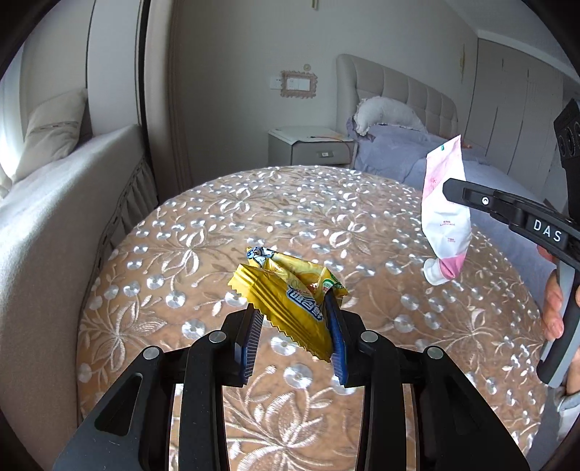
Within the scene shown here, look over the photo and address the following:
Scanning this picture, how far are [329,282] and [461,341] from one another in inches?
8.88

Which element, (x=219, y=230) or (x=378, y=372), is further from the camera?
(x=219, y=230)

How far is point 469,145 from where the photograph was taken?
7.581ft

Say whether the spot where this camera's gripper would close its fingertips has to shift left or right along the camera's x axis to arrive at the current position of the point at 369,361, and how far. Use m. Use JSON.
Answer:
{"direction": "right", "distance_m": 0.028}

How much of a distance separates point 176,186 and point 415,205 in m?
0.902

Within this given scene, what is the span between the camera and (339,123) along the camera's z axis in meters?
1.431

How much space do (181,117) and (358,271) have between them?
3.570 feet

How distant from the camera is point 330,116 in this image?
1.471m

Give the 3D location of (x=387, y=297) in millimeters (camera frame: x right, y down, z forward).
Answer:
(118, 68, 250)

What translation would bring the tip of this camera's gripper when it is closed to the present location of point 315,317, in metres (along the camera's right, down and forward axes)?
(0.010, -0.004, -0.043)

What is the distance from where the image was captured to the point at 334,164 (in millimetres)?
1340

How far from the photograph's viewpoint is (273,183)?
46.6 cm

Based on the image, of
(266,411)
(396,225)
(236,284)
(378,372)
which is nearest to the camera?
(378,372)

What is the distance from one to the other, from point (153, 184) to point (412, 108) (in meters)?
2.128

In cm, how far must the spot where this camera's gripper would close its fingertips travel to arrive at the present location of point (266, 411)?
11.1

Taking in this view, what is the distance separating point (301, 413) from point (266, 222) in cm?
27.4

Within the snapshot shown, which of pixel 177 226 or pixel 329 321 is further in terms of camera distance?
pixel 177 226

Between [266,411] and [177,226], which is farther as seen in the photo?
[177,226]

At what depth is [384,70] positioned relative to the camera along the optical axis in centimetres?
128.7

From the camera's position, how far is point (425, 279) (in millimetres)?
274

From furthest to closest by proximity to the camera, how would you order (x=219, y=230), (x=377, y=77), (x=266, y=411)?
(x=377, y=77), (x=219, y=230), (x=266, y=411)

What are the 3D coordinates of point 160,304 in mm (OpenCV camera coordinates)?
(-149, 72, 218)

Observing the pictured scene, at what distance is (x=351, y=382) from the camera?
6.3cm

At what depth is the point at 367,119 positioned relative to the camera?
48.75 inches

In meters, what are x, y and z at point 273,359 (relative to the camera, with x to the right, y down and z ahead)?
(-0.016, 0.109, 0.187)

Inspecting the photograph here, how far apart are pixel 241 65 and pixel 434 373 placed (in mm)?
1521

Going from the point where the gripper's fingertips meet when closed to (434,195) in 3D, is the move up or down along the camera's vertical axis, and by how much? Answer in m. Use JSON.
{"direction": "up", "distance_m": 0.074}
